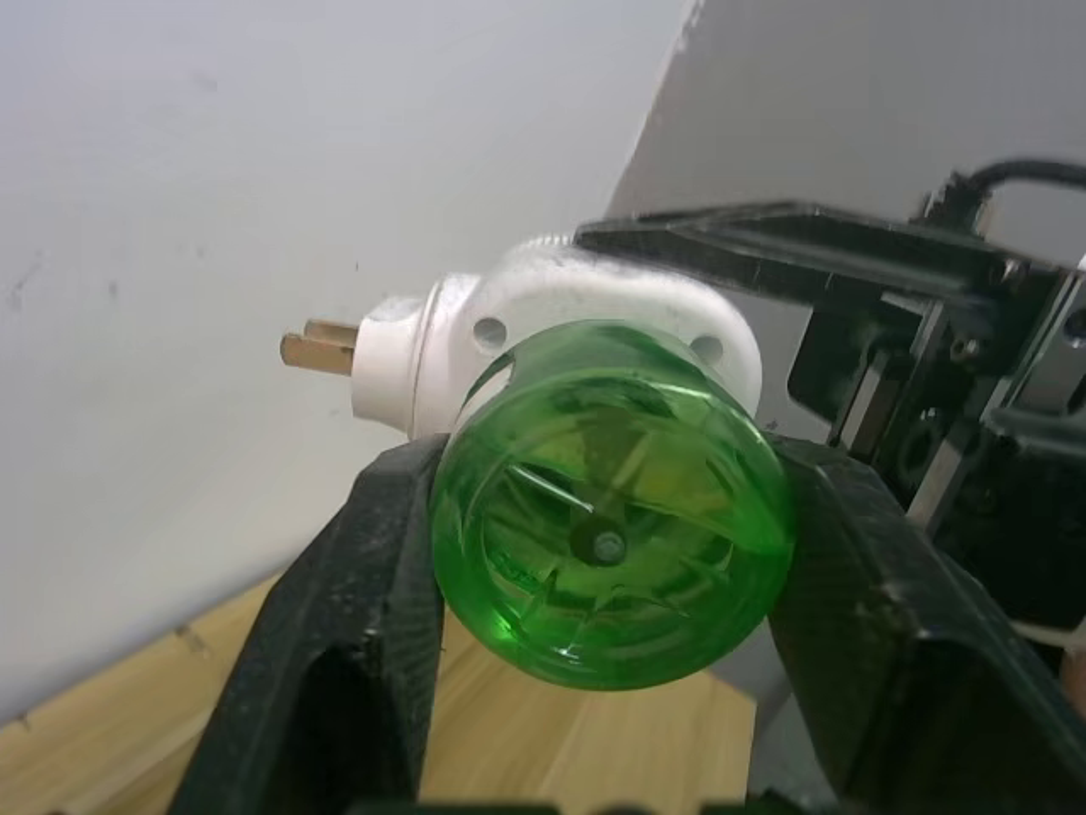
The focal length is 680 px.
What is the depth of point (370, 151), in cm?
30.4
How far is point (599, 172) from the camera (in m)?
0.575
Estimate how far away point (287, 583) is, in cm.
6.6
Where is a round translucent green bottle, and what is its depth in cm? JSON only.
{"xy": [613, 505], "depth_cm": 8.0}
